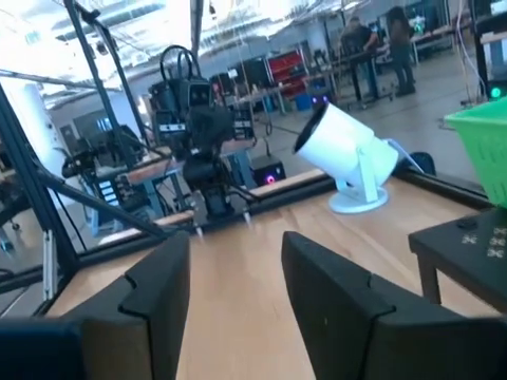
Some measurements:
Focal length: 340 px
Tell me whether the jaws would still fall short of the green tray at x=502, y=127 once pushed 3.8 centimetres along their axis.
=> Yes
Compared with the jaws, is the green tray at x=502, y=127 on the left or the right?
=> Right
